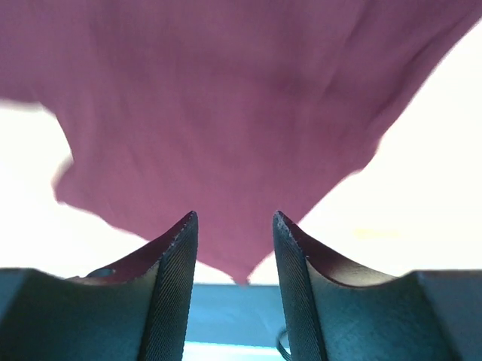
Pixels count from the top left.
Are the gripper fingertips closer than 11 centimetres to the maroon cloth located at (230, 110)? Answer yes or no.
yes
